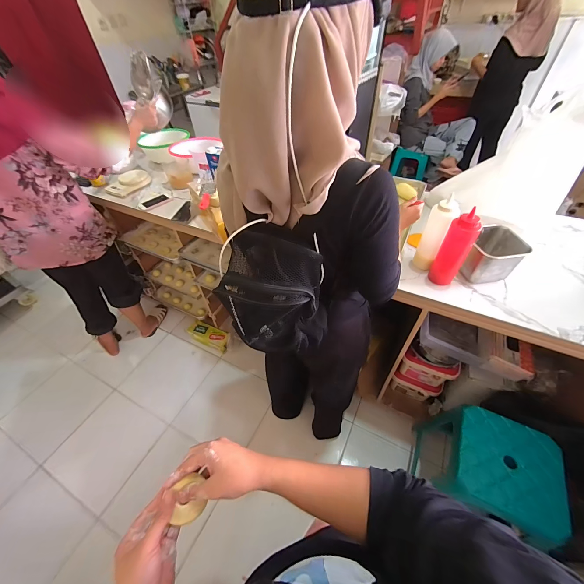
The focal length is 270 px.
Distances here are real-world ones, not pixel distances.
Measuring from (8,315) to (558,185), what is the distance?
2817 mm

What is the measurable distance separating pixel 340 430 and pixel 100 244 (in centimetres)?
133.0

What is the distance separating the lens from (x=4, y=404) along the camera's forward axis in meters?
1.372

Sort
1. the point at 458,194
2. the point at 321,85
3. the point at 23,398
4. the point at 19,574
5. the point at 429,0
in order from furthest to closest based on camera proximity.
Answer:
the point at 429,0 > the point at 23,398 > the point at 19,574 > the point at 458,194 > the point at 321,85

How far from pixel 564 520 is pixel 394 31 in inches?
113.56

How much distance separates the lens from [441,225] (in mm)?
694

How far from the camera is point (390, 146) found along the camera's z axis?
2.237 m

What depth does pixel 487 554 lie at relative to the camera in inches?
6.69

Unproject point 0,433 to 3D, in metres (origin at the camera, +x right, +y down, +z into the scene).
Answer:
(-1.402, 0.678, 1.273)

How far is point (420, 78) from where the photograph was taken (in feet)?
6.738

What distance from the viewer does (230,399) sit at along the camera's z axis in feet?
4.440

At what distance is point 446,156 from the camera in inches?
88.46

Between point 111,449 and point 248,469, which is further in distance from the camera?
point 111,449

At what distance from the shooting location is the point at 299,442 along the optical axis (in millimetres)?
1214

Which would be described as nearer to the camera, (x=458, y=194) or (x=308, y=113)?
(x=308, y=113)

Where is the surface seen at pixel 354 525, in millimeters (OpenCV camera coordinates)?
(72, 271, 307)

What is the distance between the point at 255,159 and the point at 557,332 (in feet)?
2.607

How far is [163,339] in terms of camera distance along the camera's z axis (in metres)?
1.596

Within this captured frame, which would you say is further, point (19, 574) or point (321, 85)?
point (19, 574)

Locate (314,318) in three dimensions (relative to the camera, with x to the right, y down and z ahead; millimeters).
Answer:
(52, 61, 612)

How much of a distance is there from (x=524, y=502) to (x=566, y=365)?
41.9 centimetres

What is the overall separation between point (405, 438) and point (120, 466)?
1271 millimetres

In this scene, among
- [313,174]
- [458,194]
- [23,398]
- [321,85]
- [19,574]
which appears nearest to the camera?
[321,85]
